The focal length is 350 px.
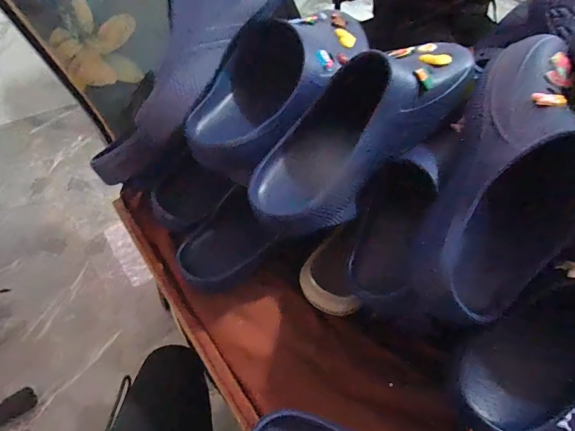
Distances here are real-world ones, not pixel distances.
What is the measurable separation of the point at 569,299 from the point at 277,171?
1.017 feet

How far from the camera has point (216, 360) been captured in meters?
0.410

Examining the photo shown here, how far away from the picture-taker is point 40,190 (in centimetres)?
133.7

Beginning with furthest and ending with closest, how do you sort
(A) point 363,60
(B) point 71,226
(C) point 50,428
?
(B) point 71,226, (C) point 50,428, (A) point 363,60

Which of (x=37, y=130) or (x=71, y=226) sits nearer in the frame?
(x=71, y=226)

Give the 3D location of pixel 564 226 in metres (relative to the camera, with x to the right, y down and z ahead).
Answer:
(0.240, 0.010, 0.303)

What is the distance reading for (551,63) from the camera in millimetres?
339

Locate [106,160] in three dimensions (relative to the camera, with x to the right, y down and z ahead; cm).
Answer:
(-25.5, -7.7, 49.3)

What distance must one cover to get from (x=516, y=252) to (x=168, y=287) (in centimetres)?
39.7

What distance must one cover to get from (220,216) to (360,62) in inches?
10.17

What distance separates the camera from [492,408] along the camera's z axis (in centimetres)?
33.7

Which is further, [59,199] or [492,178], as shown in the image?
[59,199]

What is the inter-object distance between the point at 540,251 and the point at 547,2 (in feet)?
1.370

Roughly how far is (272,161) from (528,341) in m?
0.319

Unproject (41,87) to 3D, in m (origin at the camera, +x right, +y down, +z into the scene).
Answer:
(-1.099, -0.570, 1.566)

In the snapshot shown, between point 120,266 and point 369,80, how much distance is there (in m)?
0.983

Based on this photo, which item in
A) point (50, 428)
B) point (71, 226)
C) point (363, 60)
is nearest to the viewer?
point (363, 60)

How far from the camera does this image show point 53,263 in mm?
1171

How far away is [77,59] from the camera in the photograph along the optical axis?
478 millimetres

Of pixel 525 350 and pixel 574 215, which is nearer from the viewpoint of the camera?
pixel 574 215

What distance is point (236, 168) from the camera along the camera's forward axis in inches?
15.47

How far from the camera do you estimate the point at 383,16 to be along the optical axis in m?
1.281

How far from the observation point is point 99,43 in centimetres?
48.2
